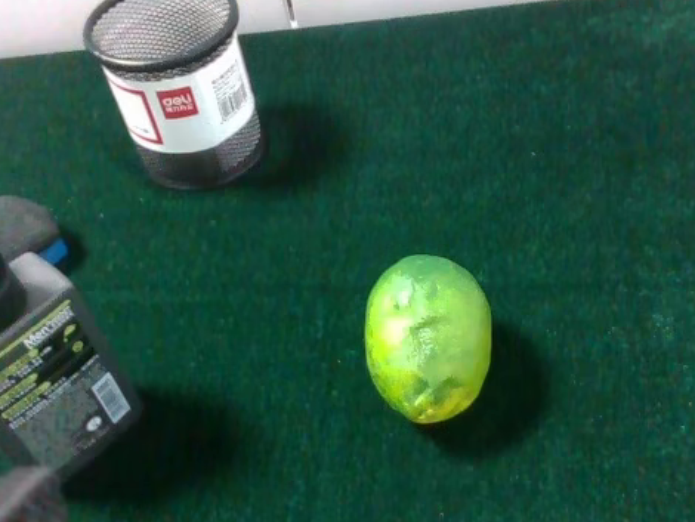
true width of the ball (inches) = 2.3
